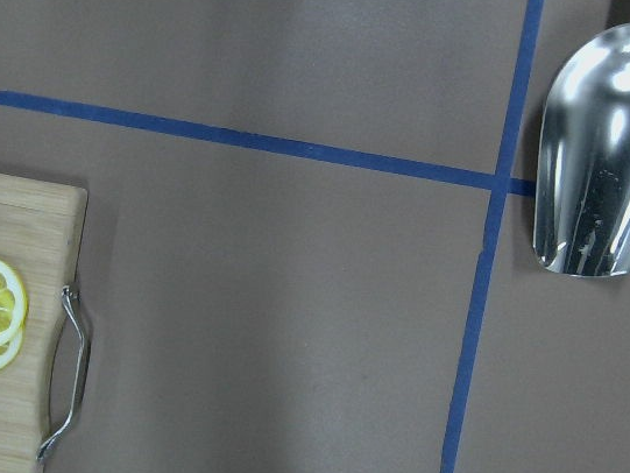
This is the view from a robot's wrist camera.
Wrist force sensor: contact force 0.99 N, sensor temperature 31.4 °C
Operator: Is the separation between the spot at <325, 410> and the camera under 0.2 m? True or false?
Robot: false
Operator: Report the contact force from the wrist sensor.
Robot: 0.99 N
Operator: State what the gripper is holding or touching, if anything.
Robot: Nothing that can be seen
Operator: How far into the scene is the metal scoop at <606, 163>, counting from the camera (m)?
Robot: 0.317 m
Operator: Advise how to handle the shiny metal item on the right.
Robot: Grip it firmly; smooth metal may slip
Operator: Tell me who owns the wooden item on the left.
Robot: Can't tell from the photo
